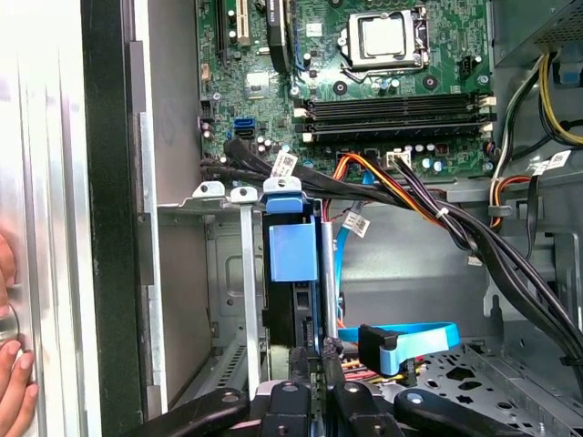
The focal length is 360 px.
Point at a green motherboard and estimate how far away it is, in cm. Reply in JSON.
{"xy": [241, 86], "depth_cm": 30.7}
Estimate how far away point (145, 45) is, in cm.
15.8
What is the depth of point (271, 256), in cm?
16.5
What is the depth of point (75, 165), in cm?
33.4
